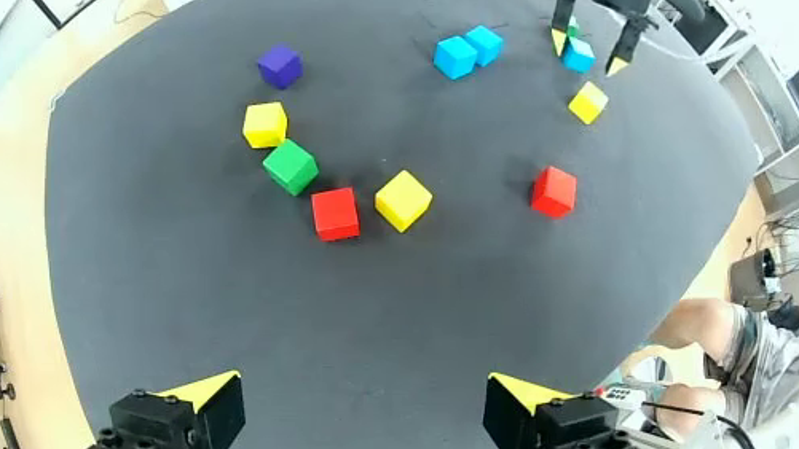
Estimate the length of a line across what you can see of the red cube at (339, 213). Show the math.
Real size: about 3.0 cm
Edge pixels: (315, 218), (356, 211)
Apparent size = sqrt((356 - 315)^2 + (218 - 211)^2) = 42 px
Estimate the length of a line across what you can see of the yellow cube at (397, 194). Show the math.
Real size: about 3.3 cm
Edge pixels: (386, 183), (418, 215)
Apparent size = sqrt((418 - 386)^2 + (215 - 183)^2) = 45 px
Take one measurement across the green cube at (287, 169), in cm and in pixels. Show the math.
Real size: about 3.2 cm
Edge pixels: (277, 181), (306, 151)
Apparent size = sqrt((306 - 277)^2 + (181 - 151)^2) = 42 px
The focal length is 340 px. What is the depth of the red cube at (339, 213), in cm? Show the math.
Depth = focal length * real size / apparent size = 340 * 3.0 / 42 = 24.3 cm
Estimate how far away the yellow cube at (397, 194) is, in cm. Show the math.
Depth = focal length * real size / apparent size = 340 * 3.3 / 45 = 24.9 cm
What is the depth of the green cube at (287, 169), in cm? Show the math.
Depth = focal length * real size / apparent size = 340 * 3.2 / 42 = 25.9 cm
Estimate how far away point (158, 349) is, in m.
0.25
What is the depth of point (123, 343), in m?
0.25
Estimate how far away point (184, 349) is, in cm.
25.0
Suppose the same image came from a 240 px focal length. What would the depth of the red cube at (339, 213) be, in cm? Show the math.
Depth = focal length * real size / apparent size = 240 * 3.0 / 42 = 17.1 cm
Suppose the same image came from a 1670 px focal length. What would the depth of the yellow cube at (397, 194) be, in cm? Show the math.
Depth = focal length * real size / apparent size = 1670 * 3.3 / 45 = 122.5 cm
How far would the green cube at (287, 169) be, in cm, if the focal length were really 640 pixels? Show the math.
Depth = focal length * real size / apparent size = 640 * 3.2 / 42 = 48.8 cm
